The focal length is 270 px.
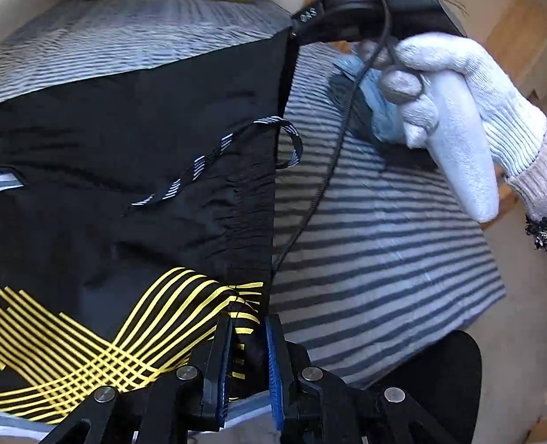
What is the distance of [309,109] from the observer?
0.493m

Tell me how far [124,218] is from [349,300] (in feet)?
0.808

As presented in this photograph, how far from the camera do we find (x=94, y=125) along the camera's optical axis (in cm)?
24.1

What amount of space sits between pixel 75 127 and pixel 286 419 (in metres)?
0.337

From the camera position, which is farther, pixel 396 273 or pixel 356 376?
pixel 396 273

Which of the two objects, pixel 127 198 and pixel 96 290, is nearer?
pixel 96 290

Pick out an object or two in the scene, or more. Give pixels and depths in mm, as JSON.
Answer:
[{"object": "black pants", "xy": [107, 196], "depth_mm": 212}]

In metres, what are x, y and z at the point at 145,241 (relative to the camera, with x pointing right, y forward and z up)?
(-0.102, 0.195, -0.014)

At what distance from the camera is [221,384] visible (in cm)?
6.5

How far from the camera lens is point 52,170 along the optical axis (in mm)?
204

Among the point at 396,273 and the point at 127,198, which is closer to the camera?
the point at 127,198

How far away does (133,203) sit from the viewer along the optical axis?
0.214 meters

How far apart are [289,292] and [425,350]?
20.9 centimetres

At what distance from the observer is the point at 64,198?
196 millimetres

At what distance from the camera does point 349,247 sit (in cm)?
32.3

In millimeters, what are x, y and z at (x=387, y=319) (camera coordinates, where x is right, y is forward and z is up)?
(140, 286, -113)

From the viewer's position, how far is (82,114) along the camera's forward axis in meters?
0.244

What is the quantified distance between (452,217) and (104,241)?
59.0cm
